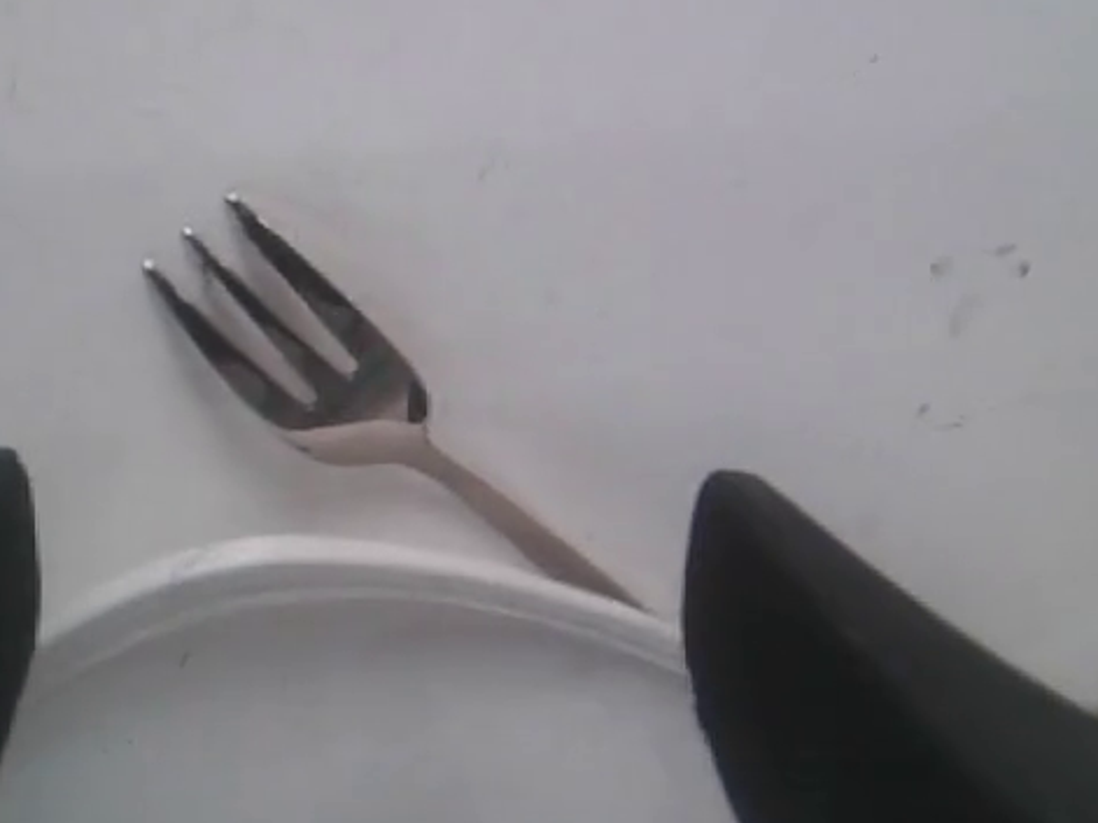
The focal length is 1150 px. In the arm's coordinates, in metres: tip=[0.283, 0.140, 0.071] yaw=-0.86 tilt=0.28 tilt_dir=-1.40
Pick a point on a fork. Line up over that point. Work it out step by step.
Fork: at (367, 416)
Spot straight below the gripper: (275, 298)
Error right in the picture ≈ 0.014 m
Error up in the picture ≈ -0.022 m
Picture right, in the arm's axes = (cos(yaw), sin(yaw)) = (cos(-0.86), sin(-0.86)) = (0.652, -0.758)
Picture up, in the arm's axes = (-sin(yaw), cos(yaw)) = (0.758, 0.652)
Move = error right * picture right + error up * picture up = 0.014 * (0.652, -0.758) + (-0.022) * (0.758, 0.652) = (-0.008, -0.025) m
New position = tip + move = (0.283, 0.140) + (-0.008, -0.025) = (0.275, 0.115) m
Length of the move = sqrt((-0.008)^2 + (-0.025)^2) = 0.026 m
Lined up to begin with (within 0.02 m)? 0.026 >= 0.02, so no
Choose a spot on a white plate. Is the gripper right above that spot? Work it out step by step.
White plate: at (278, 723)
Spot straight below the gripper: (275, 298)
Error right in the picture ≈ -0.002 m
Error up in the picture ≈ -0.088 m
Picture right, in the arm's axes = (cos(yaw), sin(yaw)) = (cos(-0.86), sin(-0.86)) = (0.652, -0.758)
Picture up, in the arm's axes = (-sin(yaw), cos(yaw)) = (0.758, 0.652)
Move = error right * picture right + error up * picture up = -0.002 * (0.652, -0.758) + (-0.088) * (0.758, 0.652) = (-0.068, -0.056) m
New position = tip + move = (0.283, 0.140) + (-0.068, -0.056) = (0.215, 0.084) m
Length of the move = sqrt((-0.068)^2 + (-0.056)^2) = 0.088 m
Lined up (within 0.02 m)? 0.088 >= 0.02, so no
